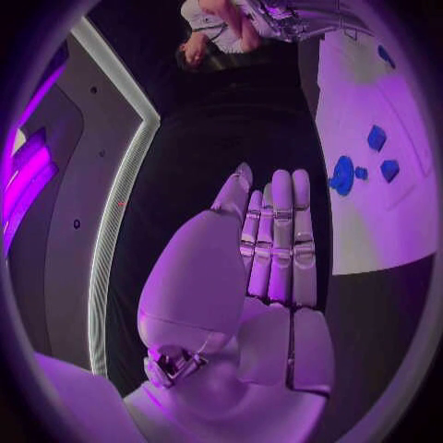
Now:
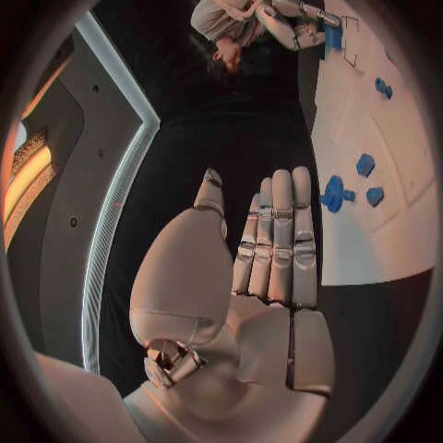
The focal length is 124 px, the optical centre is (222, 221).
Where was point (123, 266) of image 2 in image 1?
[127, 265]
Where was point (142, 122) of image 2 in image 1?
[142, 120]
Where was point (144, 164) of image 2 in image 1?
[145, 163]
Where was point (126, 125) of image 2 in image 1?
[126, 125]
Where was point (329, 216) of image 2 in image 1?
[338, 199]
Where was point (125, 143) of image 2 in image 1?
[125, 143]
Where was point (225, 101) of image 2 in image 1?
[225, 94]
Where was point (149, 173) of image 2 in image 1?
[151, 171]
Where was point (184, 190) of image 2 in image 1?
[186, 185]
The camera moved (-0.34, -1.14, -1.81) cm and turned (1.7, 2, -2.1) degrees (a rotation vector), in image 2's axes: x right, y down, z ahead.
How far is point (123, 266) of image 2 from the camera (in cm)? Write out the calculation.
Same point in image 1: (127, 265)
Lens distortion: too large to triangulate
Depth ~ 90.8 cm
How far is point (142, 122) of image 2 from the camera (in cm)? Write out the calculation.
Same point in image 1: (142, 120)
Lens distortion: too large to triangulate
Depth ~ 135.4 cm
